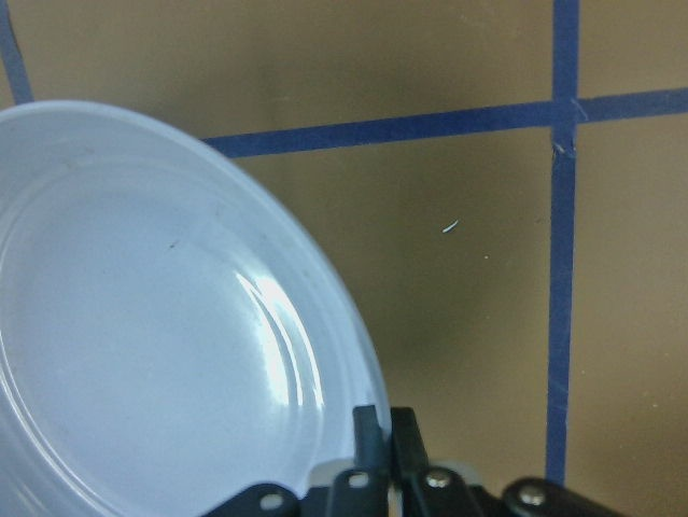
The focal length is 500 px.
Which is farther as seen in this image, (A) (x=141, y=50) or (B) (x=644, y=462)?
(B) (x=644, y=462)

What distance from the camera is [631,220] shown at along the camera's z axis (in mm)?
213

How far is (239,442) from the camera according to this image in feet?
0.59

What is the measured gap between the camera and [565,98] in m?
0.20

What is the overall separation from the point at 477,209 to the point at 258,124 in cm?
10.3

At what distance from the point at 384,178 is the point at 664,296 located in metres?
0.14

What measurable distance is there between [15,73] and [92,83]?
0.04 meters

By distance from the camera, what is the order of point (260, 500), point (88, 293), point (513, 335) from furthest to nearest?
point (513, 335) > point (88, 293) > point (260, 500)

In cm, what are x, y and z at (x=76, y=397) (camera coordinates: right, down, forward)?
(-9.8, 5.1, 18.5)

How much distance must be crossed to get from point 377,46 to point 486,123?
0.06 m

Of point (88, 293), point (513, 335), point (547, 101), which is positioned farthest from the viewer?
point (513, 335)

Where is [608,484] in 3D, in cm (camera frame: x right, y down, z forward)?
(13.5, 11.5, 25.3)

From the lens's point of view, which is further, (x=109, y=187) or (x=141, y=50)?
(x=141, y=50)

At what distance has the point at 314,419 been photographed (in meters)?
0.17

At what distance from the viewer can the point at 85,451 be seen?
19.0 centimetres

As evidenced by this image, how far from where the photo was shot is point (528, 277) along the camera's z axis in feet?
0.74

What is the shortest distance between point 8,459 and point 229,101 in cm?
16.6

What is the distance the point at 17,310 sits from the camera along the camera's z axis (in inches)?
7.10

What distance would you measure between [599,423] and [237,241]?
199 mm

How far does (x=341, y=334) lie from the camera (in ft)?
0.51

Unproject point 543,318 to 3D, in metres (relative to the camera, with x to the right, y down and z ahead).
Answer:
(0.092, 0.028, 0.231)

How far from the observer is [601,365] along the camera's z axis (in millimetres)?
235

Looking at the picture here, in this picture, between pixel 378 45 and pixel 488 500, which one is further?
pixel 378 45
